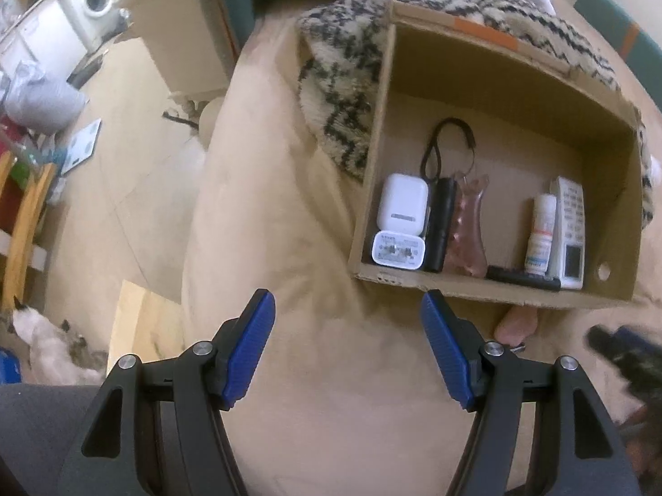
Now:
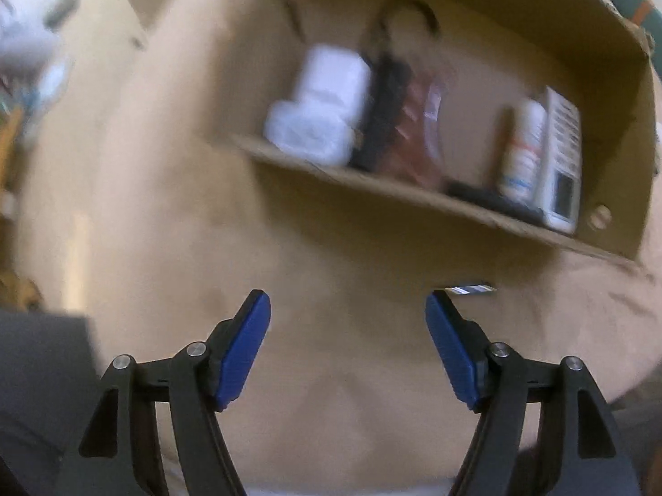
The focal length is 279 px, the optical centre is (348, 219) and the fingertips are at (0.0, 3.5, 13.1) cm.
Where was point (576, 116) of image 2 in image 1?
[580, 194]
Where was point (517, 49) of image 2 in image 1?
[534, 146]
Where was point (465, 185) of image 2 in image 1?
[501, 268]
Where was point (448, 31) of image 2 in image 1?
[481, 141]
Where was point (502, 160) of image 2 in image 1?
[527, 246]
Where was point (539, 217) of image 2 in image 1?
[555, 284]
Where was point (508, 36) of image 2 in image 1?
[526, 136]
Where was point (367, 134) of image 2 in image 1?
[433, 243]
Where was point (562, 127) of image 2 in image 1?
[570, 208]
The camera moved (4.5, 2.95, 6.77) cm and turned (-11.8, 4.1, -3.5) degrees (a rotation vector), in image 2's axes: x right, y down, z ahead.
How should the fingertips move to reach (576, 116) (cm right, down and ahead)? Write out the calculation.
In image 1: (580, 194)
Lens distortion: too large to triangulate
Depth ~ 16.9 cm
Right of the camera ~ 19.9 cm
Down from the camera ~ -9.0 cm
From the fingertips = (right, down, depth) - fingertips = (19.9, -9.0, 16.9) - (0.0, 3.5, 13.1) = (19.9, -12.5, 3.8) cm
Between the fingers? no
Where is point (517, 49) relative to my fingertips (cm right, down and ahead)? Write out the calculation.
In image 1: (534, 146)
Lens distortion: too large to triangulate
Depth ~ 17.8 cm
Right of the camera ~ 15.0 cm
Down from the camera ~ -15.1 cm
From the fingertips = (right, down, depth) - fingertips = (15.0, -15.1, 17.8) - (0.0, 3.5, 13.1) = (15.0, -18.6, 4.7) cm
Between the fingers? no
